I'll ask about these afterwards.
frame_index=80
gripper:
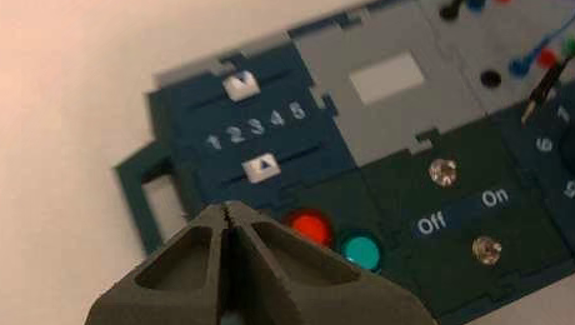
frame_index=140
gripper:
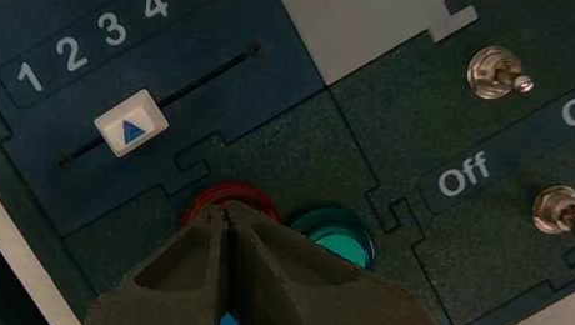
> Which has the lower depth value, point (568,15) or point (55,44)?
Between point (568,15) and point (55,44), the one that comes first in depth is point (55,44).
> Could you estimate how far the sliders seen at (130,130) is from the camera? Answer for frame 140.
The estimated depth of the sliders seen at (130,130) from the camera is 15.0 cm.
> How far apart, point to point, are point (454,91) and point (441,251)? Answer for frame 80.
The straight-line distance between point (454,91) and point (441,251) is 10.9 cm.
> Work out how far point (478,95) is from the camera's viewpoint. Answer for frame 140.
Relative to the camera, point (478,95) sits at a depth of 18.7 cm.
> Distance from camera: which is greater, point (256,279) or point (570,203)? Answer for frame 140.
Seen from the camera, of point (256,279) and point (570,203) the further one is point (570,203).
